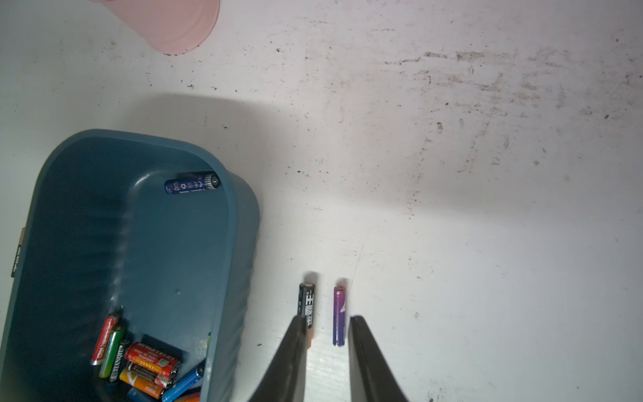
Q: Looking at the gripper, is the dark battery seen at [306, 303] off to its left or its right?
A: Left
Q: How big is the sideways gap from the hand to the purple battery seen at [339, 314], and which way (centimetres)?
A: 1.3 cm to the right
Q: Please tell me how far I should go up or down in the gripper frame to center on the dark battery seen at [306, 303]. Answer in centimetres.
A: 6.8 cm down
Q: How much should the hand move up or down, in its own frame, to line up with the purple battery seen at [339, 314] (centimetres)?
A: 7.6 cm down
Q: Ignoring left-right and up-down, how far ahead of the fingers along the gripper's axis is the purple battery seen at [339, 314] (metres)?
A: 0.066 m
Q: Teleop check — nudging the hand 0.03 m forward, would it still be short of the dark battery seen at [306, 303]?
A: Yes
